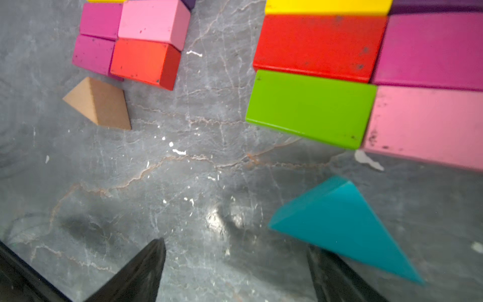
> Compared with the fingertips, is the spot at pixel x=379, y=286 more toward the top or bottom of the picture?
The spot at pixel x=379, y=286 is closer to the bottom edge than the fingertips.
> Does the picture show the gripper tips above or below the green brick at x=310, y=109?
The gripper tips appear below the green brick at x=310, y=109 in the picture.
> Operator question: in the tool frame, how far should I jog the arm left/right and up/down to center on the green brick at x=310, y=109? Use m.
It's 0.038 metres to the right and 0.066 metres up.
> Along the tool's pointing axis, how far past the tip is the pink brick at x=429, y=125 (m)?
Approximately 0.007 metres.
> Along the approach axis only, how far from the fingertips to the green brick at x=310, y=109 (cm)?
Approx. 2.7 centimetres.
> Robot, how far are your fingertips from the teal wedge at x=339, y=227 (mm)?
Distance is 53 millimetres.
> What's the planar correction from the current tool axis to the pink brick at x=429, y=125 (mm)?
Aligning the claw with the pink brick at x=429, y=125 in the end effector's frame takes 81 millimetres to the right and 64 millimetres up.
